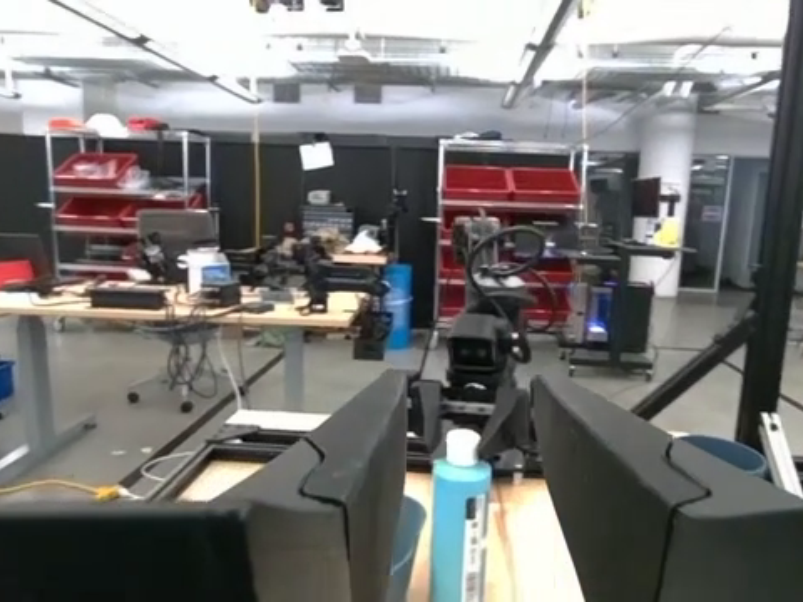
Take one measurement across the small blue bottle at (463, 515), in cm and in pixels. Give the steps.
True span ≈ 4.5 cm
Edges: (433, 514), (487, 516)
Span in pixels = √((487 − 433)² + (516 − 514)²) = 54 px
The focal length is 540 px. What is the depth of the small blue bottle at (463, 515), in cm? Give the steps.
Distance = focal length × true span / span in pixels = 540 × 4.5 / 54 = 45.0 cm
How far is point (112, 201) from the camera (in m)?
4.556
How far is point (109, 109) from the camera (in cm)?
496.8
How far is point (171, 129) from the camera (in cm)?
462.5
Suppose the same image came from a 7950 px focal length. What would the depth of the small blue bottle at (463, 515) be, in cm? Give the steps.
Distance = focal length × true span / span in pixels = 7950 × 4.5 / 54 = 662.5 cm
